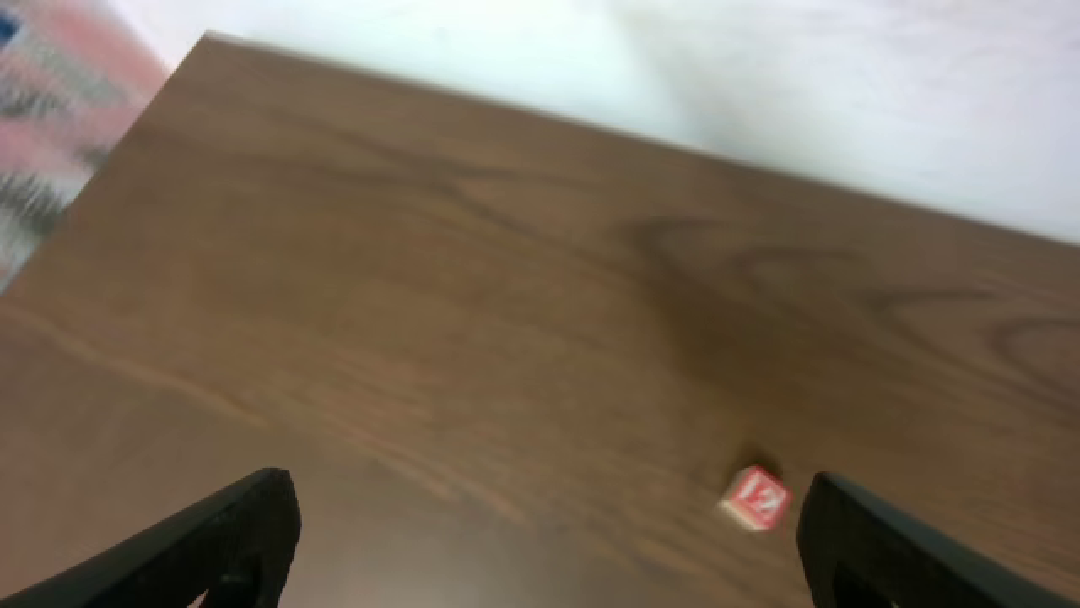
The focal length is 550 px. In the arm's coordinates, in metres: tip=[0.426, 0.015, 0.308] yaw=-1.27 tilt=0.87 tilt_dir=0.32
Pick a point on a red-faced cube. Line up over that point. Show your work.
Red-faced cube: pixel (755, 500)
Where the gripper would land: (552, 535)
Error right in the image ≈ 0.134 m
Error up in the image ≈ 0.021 m
Image right, in the arm's axes = (cos(yaw), sin(yaw)) = (cos(-1.27), sin(-1.27)) = (0.296, -0.955)
Image up, in the arm's axes = (-sin(yaw), cos(yaw)) = (0.955, 0.296)
Move = error right · image right + error up · image up = 0.134 · (0.296, -0.955) + 0.021 · (0.955, 0.296) = (0.060, -0.122) m
Target = tip + move = (0.426, 0.015) + (0.060, -0.122) = (0.486, -0.107) m
Length of the move = √(0.060² + (-0.122)²) = 0.136 m
Already lined up (within 0.02 m)? 0.136 ≥ 0.02, so no
